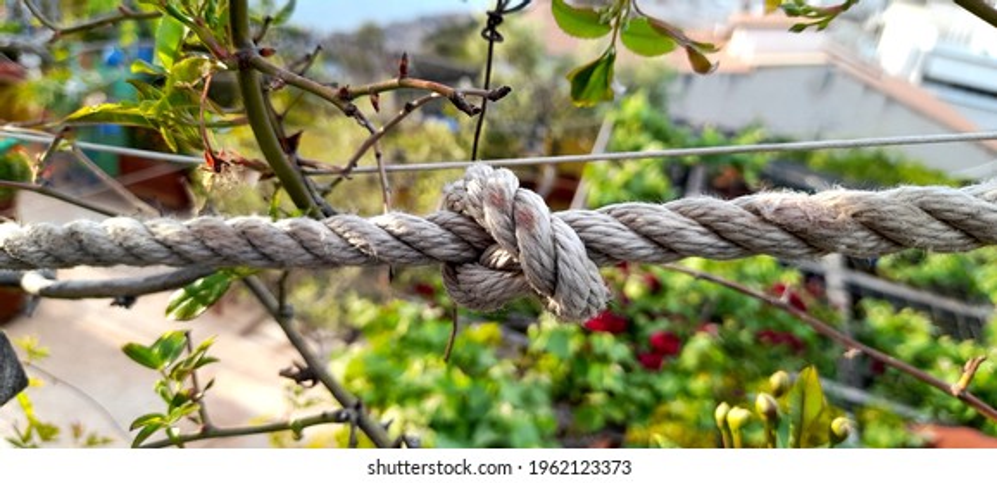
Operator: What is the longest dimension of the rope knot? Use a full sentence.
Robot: The estimate for the length of the rope knot is 5.1 cm.
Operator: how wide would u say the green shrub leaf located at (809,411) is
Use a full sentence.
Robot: The width across the green shrub leaf located at (809,411) works out to 1.6 cm.
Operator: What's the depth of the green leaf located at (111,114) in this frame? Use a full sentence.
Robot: The distance between the lens and the green leaf located at (111,114) is 35.5 cm.
